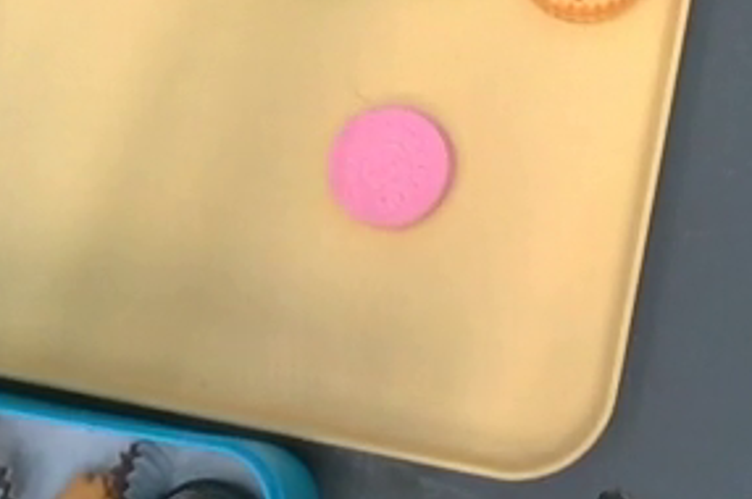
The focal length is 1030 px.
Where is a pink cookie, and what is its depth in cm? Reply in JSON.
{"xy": [390, 158], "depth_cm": 36.9}
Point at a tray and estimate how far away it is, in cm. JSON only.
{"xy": [88, 111], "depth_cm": 38.6}
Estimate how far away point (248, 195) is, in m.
0.38
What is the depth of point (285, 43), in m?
0.38
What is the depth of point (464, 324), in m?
0.37
